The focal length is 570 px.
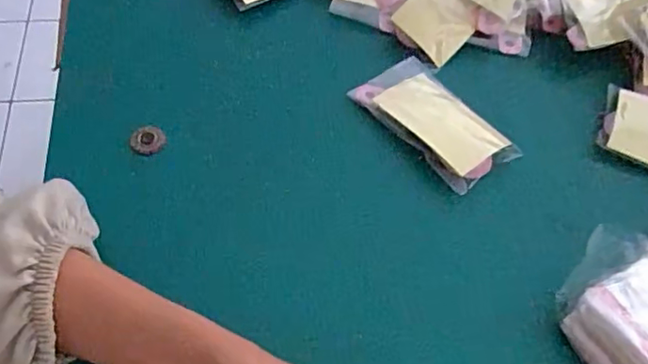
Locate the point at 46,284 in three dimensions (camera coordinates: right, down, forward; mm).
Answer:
(-143, 53, 282)

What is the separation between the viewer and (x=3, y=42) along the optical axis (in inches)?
61.01

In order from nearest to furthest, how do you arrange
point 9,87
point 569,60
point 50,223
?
point 50,223 < point 569,60 < point 9,87

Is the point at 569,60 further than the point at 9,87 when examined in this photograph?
No

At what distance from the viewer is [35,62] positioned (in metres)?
1.530

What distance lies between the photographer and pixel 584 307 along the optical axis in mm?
363

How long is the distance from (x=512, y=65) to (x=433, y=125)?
0.116 metres

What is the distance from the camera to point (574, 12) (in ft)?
1.659

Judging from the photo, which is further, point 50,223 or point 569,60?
point 569,60

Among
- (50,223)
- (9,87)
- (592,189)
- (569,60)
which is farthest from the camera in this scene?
(9,87)

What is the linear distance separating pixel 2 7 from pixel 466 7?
157.7 centimetres

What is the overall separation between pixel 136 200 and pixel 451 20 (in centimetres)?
32.9

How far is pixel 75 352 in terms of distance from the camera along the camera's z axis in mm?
291

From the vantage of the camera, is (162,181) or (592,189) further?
(162,181)

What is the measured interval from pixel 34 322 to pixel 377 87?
0.987 ft

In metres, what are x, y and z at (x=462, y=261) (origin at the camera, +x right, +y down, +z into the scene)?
(0.096, 0.056, 0.420)

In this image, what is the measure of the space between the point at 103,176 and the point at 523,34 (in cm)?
40.6

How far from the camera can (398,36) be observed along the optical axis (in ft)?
1.631

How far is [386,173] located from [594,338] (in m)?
0.175

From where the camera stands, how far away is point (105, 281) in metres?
0.290

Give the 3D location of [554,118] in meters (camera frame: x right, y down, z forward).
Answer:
(0.178, -0.050, 0.466)

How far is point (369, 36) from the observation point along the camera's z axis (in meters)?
0.501

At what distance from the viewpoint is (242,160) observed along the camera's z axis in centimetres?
52.1
